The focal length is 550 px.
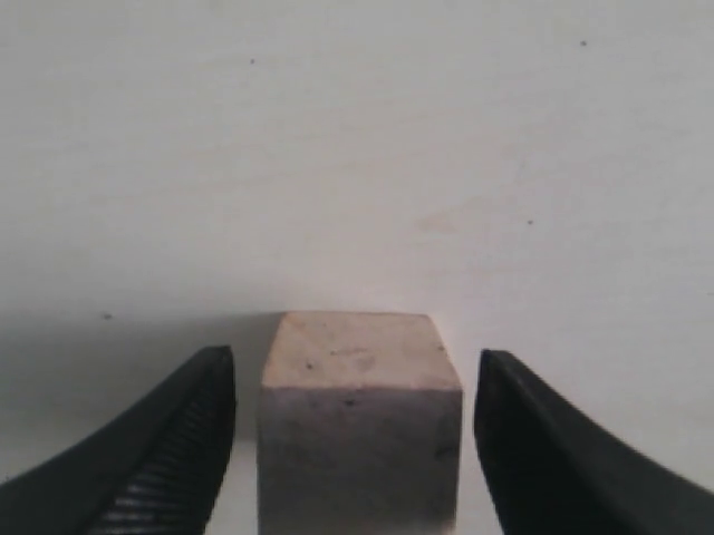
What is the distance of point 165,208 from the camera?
13.7cm

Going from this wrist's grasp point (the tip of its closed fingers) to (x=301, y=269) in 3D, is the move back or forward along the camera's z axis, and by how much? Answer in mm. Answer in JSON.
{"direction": "forward", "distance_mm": 21}

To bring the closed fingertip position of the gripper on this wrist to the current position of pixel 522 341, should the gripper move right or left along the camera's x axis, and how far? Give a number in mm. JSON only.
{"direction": "right", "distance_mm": 43}

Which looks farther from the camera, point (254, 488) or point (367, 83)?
point (254, 488)

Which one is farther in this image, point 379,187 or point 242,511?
point 242,511

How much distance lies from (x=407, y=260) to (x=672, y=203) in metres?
0.067

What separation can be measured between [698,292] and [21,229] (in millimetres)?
172

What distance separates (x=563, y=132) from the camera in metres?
0.133

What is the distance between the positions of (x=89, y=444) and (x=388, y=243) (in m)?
0.082

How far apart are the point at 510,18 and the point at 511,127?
25mm

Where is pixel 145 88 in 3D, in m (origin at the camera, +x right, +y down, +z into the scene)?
(-0.049, -0.036, 0.131)

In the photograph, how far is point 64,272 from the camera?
0.461 ft

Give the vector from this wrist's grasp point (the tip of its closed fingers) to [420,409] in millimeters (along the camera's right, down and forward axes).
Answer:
(11, 0, -15)

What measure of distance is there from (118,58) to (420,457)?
110mm

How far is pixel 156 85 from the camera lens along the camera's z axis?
0.130 m

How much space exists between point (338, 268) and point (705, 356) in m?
0.100

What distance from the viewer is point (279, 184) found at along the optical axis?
13.6 centimetres

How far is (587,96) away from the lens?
0.131m

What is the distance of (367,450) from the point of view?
0.106 meters

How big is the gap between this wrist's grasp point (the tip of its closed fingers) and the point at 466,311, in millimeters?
39

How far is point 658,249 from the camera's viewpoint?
140mm

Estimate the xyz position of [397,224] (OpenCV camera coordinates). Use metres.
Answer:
(0.011, -0.005, 0.138)

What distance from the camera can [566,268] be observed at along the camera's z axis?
0.462ft

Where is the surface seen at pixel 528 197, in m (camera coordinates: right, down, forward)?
(0.043, -0.011, 0.137)
